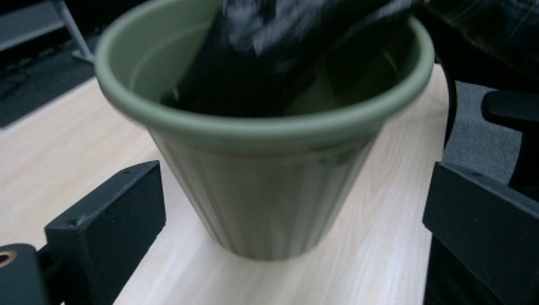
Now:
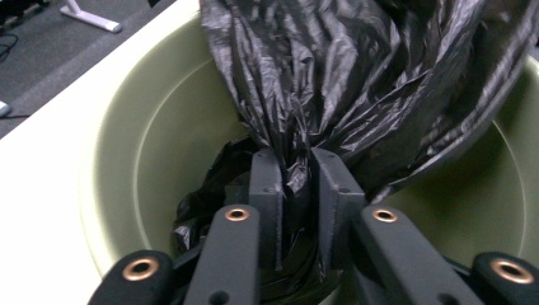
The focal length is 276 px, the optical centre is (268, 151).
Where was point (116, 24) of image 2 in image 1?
hidden
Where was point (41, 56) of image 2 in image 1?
[48, 91]
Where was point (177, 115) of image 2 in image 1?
[168, 60]
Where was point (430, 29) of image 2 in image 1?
out of view
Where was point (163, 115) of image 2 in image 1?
[158, 55]
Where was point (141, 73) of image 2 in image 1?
[146, 18]
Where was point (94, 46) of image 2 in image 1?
hidden
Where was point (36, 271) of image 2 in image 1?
[30, 219]
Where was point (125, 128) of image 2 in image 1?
[131, 47]
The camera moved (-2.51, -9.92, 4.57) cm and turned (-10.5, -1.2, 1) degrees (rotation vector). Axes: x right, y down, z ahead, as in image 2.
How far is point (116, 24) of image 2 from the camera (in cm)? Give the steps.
Match in image 1: hidden, so can't triangulate
Depth ≈ 161.2 cm
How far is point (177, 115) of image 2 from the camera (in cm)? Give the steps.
Match in image 1: (168, 60)
Lens distortion: small
With the camera's turn undone = (168, 60) rotated by (10.5, 1.2, -1) degrees = (164, 3)
Disparity in y = 3 - 115 = -112 px
Pixels from centre = 3 - 151 = -148 px
Depth = (focal length · move down - pixels from centre · move ahead) / disparity = (276 · (-9.92) - (-148) · 4.57) / (-112) = (-2737.92 - (-676.36)) / (-112) = -2061.56 / (-112) = 18.4 cm
